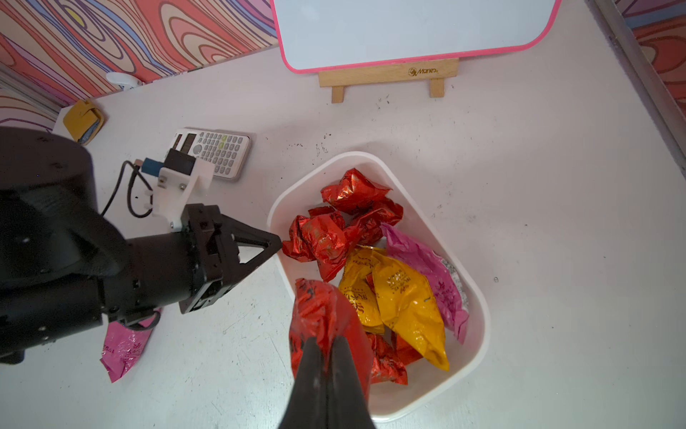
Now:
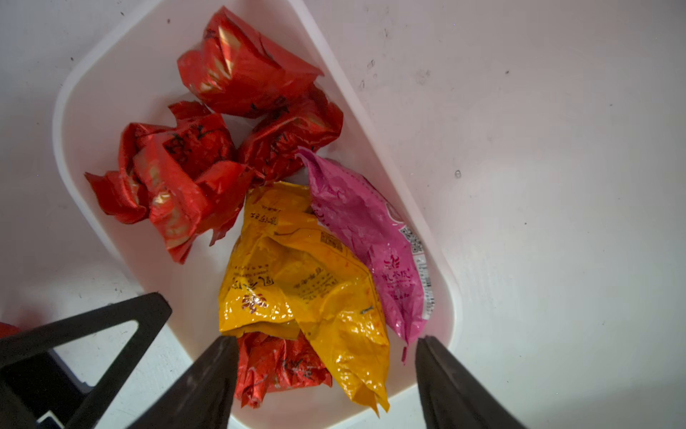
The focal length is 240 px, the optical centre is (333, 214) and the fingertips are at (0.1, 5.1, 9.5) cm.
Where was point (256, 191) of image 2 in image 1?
[354, 251]
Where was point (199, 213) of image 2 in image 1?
[343, 245]
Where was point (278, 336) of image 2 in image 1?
[371, 332]
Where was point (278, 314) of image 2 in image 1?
[370, 318]
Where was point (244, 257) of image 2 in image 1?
[351, 281]
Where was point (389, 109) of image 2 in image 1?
[449, 231]
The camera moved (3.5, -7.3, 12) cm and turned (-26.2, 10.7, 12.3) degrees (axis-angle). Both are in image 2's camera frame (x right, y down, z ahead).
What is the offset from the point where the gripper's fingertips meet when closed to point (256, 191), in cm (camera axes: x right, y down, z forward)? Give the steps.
Same point in image 1: (354, 251)
Lens distortion: small
With the camera's turn undone = (354, 251) rotated by (26.2, -10.7, -12.3) degrees = (304, 139)
Shift in y = 139 - 191 = -52 px
Pixels from centre = 139 - 214 = -75 px
Depth = (focal length * move down - pixels from centre * move ahead) / shift = (240 * (-7.3) - (-75) * 12) / (-52) = (-1752 - (-900)) / (-52) = -852 / (-52) = 16.4 cm
Right of the camera ~ -5.2 cm
Down from the camera ~ -1.4 cm
From the fingertips = (right, down, depth) - fingertips = (-5.2, -1.4, 16.4) - (0.1, 5.1, 9.5) = (-5.3, -6.5, 6.9) cm
Between the fingers? no
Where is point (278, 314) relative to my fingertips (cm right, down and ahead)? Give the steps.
Same point in image 1: (370, 318)
Lens distortion: small
With the camera's turn undone = (370, 318) rotated by (26.2, -10.7, -12.3) degrees = (331, 198)
Shift in y = 198 - 314 = -116 px
Pixels from centre = 198 - 214 = -16 px
Depth = (focal length * move down - pixels from centre * move ahead) / shift = (240 * (-7.3) - (-16) * 12) / (-116) = (-1752 - (-192)) / (-116) = -1560 / (-116) = 13.4 cm
Right of the camera ~ -3.1 cm
Down from the camera ~ 5.2 cm
From the fingertips = (right, down, depth) - fingertips = (-3.1, 5.2, 13.4) - (0.1, 5.1, 9.5) = (-3.2, 0.1, 3.9) cm
Between the fingers? no
